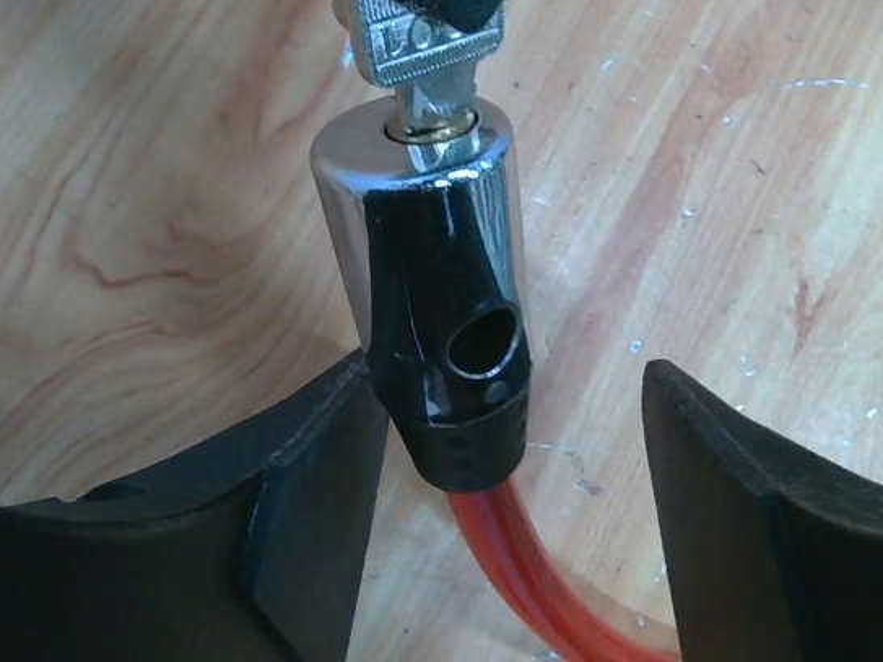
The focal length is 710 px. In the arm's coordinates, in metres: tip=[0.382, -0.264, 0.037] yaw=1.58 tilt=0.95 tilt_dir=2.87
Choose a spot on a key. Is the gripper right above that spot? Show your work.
Key: pixel (421, 41)
Going straight down, the gripper lands at: (479, 356)
Offset right in the picture ~ -0.038 m
Offset up in the picture ~ 0.040 m
Picture right, in the arm's axes = (cos(yaw), sin(yaw)) = (cos(1.58), sin(1.58)) = (-0.009, 1.000)
Picture up, in the arm's axes = (-sin(yaw), cos(yaw)) = (-1.000, -0.009)
Move = offset right * picture right + offset up * picture up = -0.038 * (-0.009, 1.000) + 0.040 * (-1.000, -0.009) = (-0.040, -0.038) m
Goal = tip + move = (0.382, -0.264) + (-0.040, -0.038) = (0.342, -0.302) m
Distance to move = sqrt((-0.040)**2 + (-0.038)**2) = 0.055 m
Lined up (within 0.02 m)? 0.055 >= 0.02, so no
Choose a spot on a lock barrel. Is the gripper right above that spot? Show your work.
Lock barrel: pixel (434, 272)
Going straight down, the gripper lands at: (479, 356)
Offset right in the picture ~ -0.033 m
Offset up in the picture ~ 0.017 m
Picture right, in the arm's axes = (cos(yaw), sin(yaw)) = (cos(1.58), sin(1.58)) = (-0.009, 1.000)
Picture up, in the arm's axes = (-sin(yaw), cos(yaw)) = (-1.000, -0.009)
Move = offset right * picture right + offset up * picture up = -0.033 * (-0.009, 1.000) + 0.017 * (-1.000, -0.009) = (-0.017, -0.033) m
Goal = tip + move = (0.382, -0.264) + (-0.017, -0.033) = (0.365, -0.297) m
Distance to move = sqrt((-0.017)**2 + (-0.033)**2) = 0.037 m
Lined up (within 0.02 m)? 0.037 >= 0.02, so no
